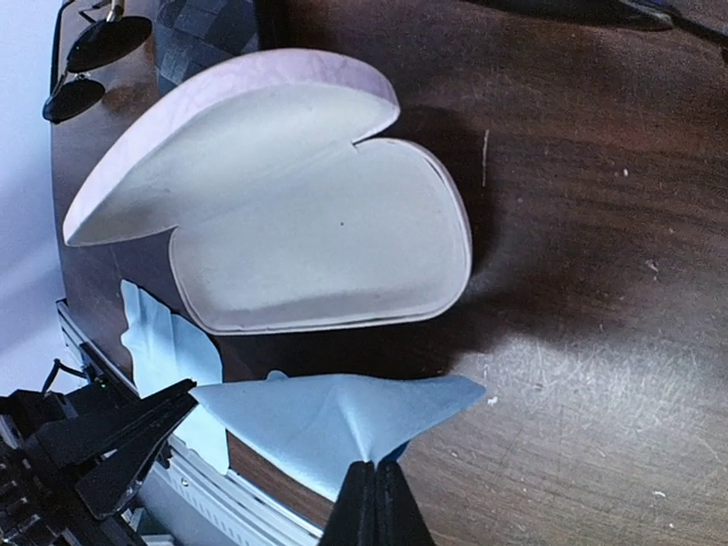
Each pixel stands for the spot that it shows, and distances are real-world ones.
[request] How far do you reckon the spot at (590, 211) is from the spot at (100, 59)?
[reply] 278mm.
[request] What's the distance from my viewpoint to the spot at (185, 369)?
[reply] 249mm.
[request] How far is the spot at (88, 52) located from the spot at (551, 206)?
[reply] 258mm.
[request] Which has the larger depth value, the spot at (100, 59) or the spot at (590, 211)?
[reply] The spot at (100, 59).
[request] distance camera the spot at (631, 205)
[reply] 97mm.
